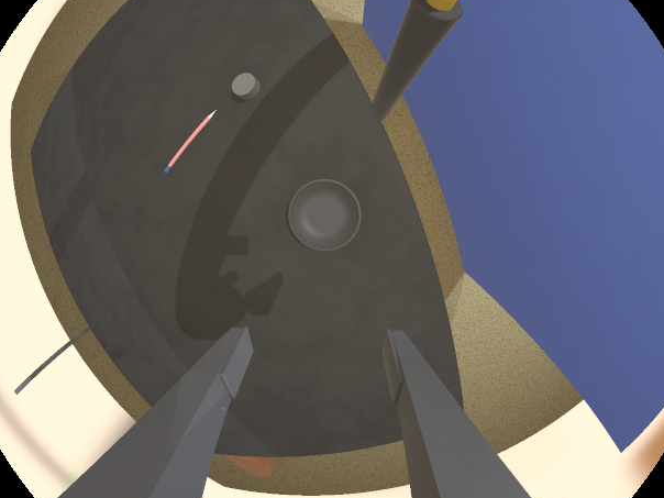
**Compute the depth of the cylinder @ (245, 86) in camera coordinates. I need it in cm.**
28.2 cm.

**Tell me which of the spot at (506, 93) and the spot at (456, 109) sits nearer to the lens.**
The spot at (506, 93).

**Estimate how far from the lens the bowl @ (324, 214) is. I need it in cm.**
35.5 cm.

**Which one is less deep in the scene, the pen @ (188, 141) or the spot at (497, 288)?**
The pen @ (188, 141).

